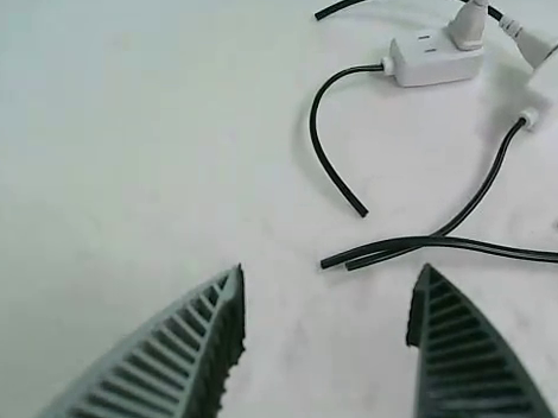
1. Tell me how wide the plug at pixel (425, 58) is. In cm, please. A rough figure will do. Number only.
3
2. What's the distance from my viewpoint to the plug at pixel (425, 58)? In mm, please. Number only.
303
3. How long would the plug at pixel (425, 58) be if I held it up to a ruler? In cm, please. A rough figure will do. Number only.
6
